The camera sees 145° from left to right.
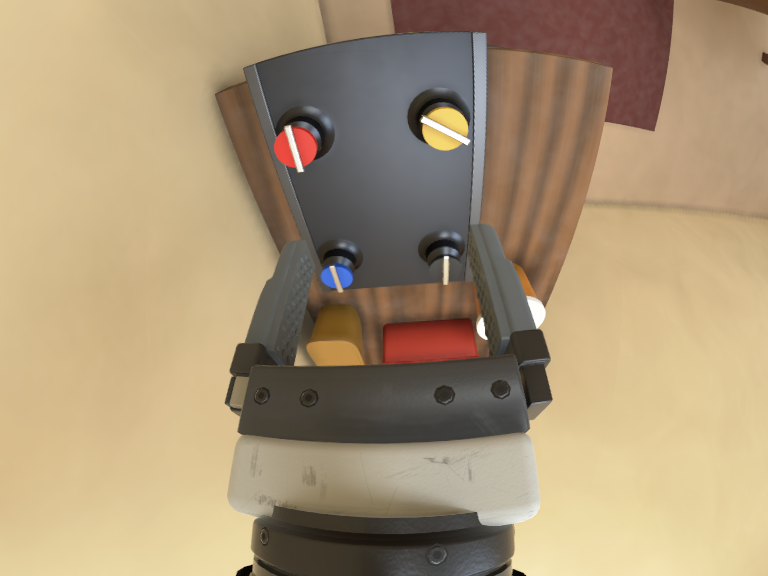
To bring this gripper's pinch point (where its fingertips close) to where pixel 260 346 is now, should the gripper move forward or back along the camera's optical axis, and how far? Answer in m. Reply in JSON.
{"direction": "back", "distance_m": 0.041}

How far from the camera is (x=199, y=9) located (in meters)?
0.198

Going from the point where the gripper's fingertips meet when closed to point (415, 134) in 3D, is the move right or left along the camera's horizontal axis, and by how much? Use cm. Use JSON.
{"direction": "right", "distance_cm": 3.1}

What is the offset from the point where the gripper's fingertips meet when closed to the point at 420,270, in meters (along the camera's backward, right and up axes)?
(-0.306, 0.051, 0.007)

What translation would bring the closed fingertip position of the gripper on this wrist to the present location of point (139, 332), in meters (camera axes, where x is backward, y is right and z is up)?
(-0.052, -0.192, -0.053)

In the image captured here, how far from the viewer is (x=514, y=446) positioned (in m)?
0.053

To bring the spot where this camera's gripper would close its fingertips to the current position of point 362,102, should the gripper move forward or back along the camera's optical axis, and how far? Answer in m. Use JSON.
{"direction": "forward", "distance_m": 0.130}

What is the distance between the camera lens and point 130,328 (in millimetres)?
172

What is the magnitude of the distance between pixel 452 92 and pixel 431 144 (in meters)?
0.063

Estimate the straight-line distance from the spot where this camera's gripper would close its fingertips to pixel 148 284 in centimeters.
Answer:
20.5

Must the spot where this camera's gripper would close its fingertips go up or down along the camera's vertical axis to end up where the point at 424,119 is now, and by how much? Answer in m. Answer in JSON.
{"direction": "up", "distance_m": 0.127}

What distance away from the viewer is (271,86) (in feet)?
0.789

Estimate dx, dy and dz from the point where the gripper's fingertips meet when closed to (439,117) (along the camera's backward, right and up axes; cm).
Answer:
(-10.5, 4.7, 13.1)

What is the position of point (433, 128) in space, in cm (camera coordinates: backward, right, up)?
(-23.9, 4.4, 14.0)

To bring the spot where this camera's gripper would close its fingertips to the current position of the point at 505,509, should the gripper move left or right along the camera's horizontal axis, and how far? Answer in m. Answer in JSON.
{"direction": "right", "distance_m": 0.022}

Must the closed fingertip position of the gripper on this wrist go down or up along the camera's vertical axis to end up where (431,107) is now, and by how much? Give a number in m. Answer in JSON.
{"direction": "up", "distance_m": 0.146}

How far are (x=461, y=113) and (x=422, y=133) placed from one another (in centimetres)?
4.3

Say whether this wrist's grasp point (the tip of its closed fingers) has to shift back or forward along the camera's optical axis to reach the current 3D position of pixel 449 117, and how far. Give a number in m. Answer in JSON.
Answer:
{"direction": "forward", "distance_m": 0.104}

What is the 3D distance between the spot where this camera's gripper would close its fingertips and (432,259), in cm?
25.2

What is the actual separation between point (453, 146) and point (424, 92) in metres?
0.063
